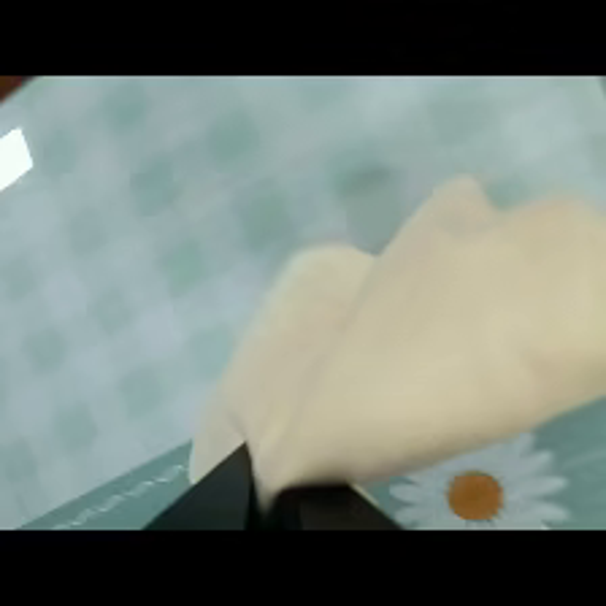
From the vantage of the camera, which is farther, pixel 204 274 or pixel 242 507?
pixel 204 274

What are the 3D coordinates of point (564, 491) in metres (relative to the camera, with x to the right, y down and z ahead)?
(0.215, 0.110, 0.444)

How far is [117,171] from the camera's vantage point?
1.834ft

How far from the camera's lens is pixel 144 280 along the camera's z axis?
21.81 inches

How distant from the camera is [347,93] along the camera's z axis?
484mm

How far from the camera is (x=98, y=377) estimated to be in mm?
579

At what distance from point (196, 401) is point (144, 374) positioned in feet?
0.18

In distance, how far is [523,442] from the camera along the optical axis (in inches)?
17.84

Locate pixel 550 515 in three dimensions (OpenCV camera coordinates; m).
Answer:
(0.207, 0.129, 0.448)

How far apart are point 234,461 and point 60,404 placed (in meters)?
0.46

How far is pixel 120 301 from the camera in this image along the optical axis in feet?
1.85

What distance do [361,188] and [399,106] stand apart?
6.6 centimetres

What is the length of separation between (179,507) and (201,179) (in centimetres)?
42.7

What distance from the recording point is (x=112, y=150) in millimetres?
560

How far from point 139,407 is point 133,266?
0.13 meters

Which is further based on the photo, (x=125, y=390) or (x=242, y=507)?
(x=125, y=390)

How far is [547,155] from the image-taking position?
436 mm

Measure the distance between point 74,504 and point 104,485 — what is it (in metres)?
0.04

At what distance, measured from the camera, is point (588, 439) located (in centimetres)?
43.7

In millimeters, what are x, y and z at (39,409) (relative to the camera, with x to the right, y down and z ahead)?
(-218, 71, 605)
